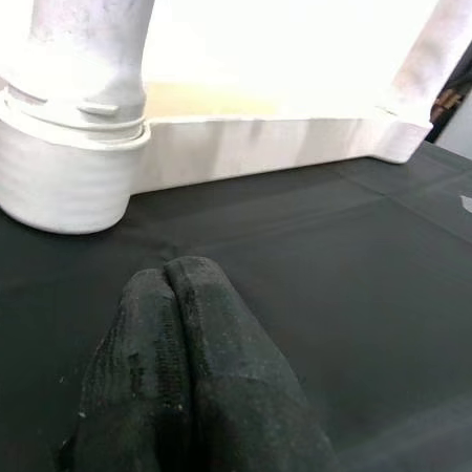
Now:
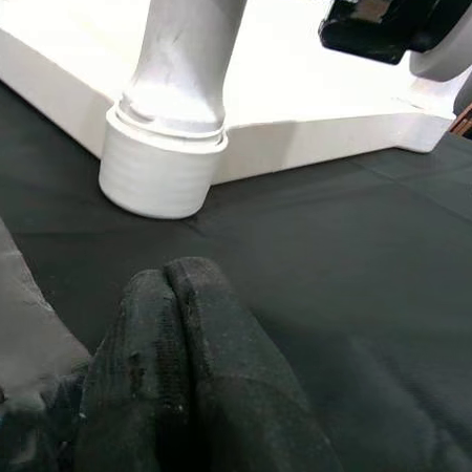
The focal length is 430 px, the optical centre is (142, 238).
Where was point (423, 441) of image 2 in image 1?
out of view
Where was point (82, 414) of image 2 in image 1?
on the gripper
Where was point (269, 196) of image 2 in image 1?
[224, 205]
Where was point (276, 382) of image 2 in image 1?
on the gripper
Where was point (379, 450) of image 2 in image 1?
out of view
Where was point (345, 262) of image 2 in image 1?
[304, 279]
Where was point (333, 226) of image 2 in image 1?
[292, 237]
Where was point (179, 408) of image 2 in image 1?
on the gripper
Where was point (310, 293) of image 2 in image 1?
[263, 316]
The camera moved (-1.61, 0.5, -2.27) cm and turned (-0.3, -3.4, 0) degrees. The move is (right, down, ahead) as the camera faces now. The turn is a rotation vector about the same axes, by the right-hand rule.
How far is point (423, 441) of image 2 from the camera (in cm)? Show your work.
Same point in image 1: out of view, so can't triangulate
Estimated depth ≈ 12.5 cm
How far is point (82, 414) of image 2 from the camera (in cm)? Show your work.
Same point in image 1: it moves with the camera, so can't triangulate
Estimated depth ≈ 6.1 cm
